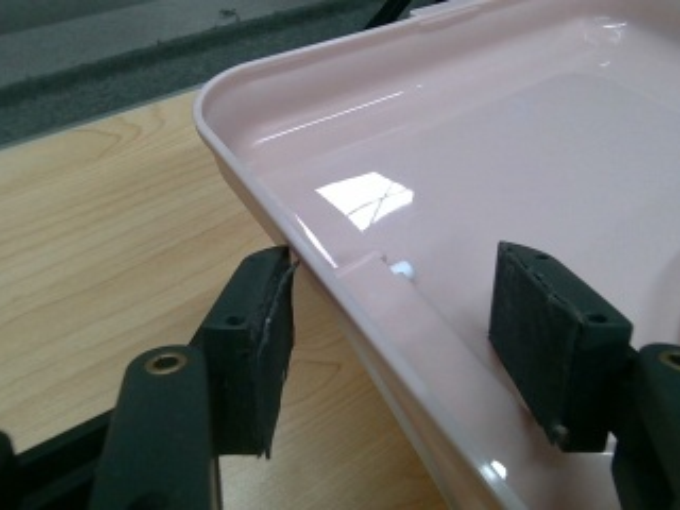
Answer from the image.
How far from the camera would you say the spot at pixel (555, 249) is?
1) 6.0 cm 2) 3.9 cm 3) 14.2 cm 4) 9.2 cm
3
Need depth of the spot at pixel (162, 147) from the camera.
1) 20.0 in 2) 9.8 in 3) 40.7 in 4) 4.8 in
2
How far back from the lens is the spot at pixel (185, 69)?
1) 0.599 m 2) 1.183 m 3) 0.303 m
2
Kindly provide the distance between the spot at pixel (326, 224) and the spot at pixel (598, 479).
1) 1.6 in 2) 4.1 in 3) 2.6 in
2
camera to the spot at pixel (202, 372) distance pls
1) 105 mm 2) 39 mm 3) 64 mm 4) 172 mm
3
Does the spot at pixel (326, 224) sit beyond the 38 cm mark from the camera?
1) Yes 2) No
2
